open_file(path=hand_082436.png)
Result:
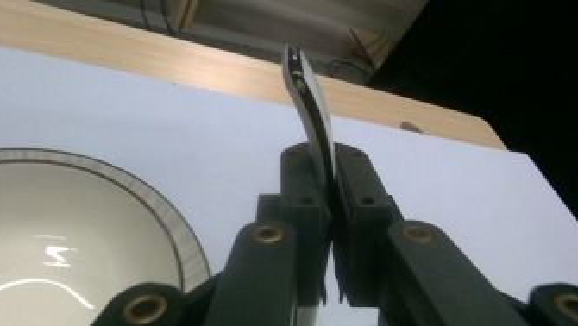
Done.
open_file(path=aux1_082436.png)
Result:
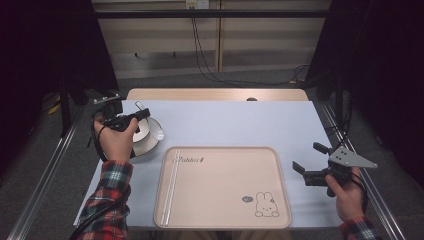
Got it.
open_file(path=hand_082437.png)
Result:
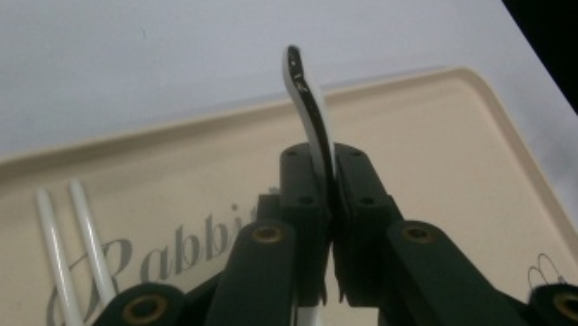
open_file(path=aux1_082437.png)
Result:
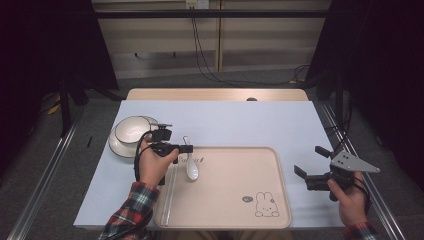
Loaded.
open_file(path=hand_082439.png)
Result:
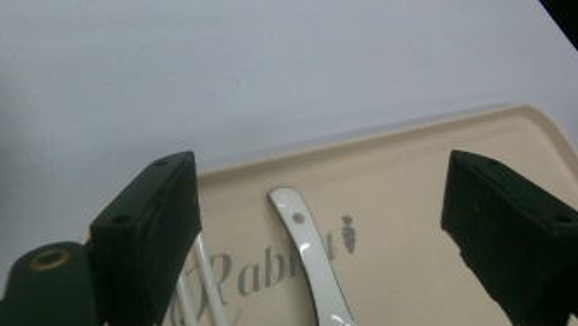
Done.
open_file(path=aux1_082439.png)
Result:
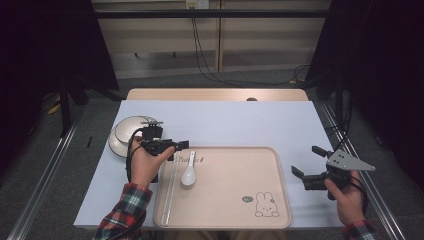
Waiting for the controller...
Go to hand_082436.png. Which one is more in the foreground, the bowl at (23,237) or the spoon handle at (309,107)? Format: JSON {"answer": "spoon handle"}
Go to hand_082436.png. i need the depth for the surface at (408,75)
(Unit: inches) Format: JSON {"answer_in": 60.5}
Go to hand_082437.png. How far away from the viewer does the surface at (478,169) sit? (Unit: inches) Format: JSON {"answer_in": 11.3}
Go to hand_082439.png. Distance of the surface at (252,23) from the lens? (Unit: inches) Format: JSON {"answer_in": 9.3}
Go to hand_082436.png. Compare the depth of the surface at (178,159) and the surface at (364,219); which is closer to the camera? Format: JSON {"answer": "surface at (364,219)"}
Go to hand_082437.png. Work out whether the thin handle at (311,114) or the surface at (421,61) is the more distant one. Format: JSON {"answer": "surface at (421,61)"}
